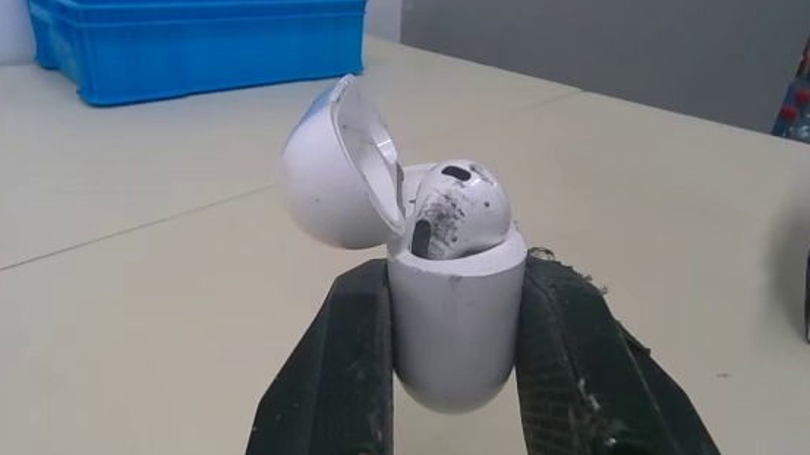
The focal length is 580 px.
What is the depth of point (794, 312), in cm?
28.5
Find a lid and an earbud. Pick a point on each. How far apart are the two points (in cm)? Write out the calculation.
Lid: pixel (340, 171), depth: about 7.4 cm
Earbud: pixel (460, 218), depth: about 7.8 cm
Difference in the image plane: about 1.7 cm
Depth difference = 7.8 - 7.4 = 0.4 cm
Straight-line distance = sqrt(difference in the image plane^2 + depth difference^2) = sqrt(1.7^2 + 0.4^2) = 1.7 cm
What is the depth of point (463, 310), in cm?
7.7
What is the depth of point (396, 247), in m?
0.080
